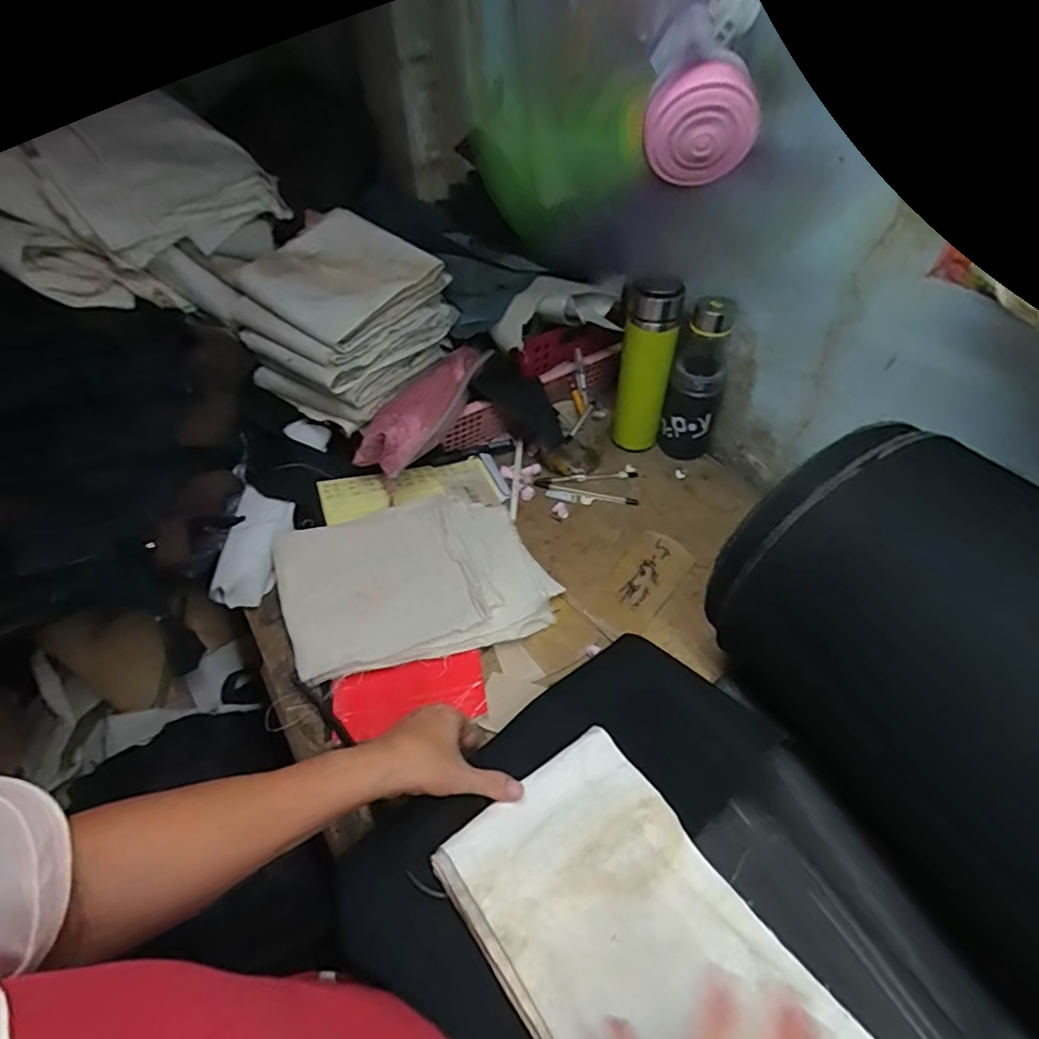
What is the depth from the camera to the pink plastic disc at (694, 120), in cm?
40.4
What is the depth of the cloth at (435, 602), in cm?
65.3
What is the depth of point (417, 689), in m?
0.567
